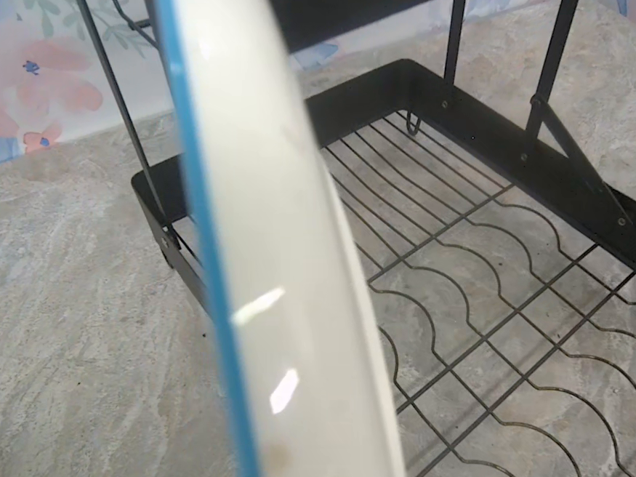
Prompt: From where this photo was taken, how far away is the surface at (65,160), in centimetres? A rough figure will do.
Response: 53 centimetres.

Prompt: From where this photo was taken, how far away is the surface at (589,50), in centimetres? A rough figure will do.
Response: 62 centimetres.

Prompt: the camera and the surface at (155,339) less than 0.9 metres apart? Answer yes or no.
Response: Yes.

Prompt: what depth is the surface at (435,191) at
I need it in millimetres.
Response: 461 millimetres.

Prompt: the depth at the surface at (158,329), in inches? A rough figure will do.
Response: 15 inches.

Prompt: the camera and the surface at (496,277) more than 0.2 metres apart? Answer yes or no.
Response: Yes.

